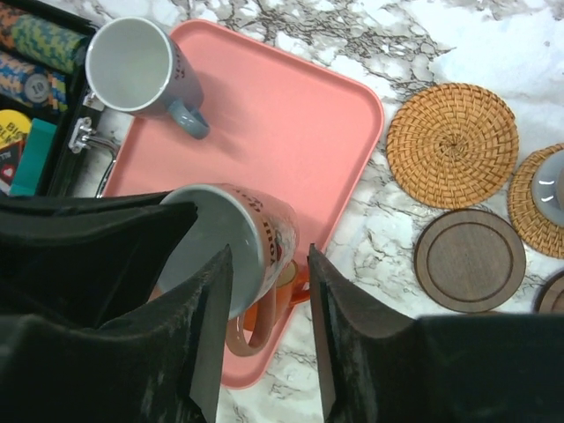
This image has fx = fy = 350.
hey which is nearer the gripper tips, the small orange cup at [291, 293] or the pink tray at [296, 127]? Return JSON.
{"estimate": "small orange cup"}
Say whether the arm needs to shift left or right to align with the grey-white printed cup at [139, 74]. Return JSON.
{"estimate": "left"}
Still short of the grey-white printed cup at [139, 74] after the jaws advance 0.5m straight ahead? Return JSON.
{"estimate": false}
